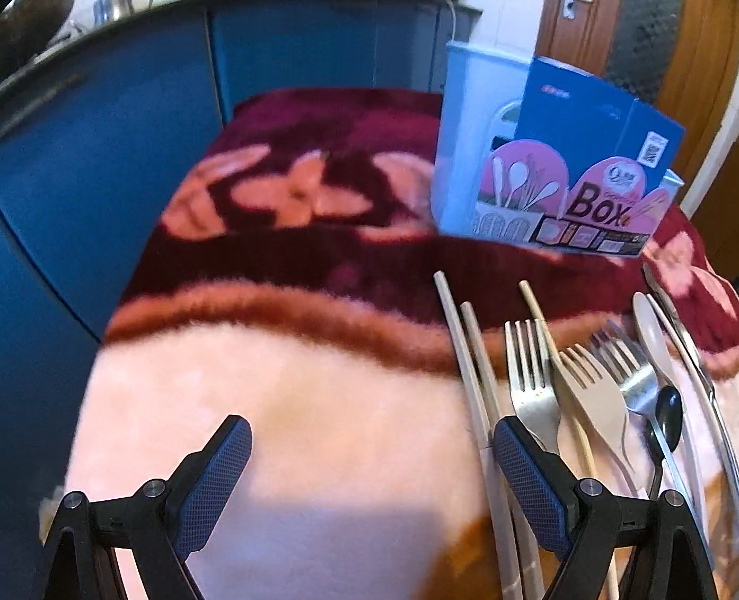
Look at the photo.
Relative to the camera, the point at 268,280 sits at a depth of 0.165 m.
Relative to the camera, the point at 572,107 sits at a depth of 0.121 m.
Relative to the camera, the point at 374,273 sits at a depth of 0.169 m.
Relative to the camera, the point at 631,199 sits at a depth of 0.155 m.
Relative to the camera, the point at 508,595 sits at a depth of 0.075 m.
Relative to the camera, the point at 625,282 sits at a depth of 0.178 m.
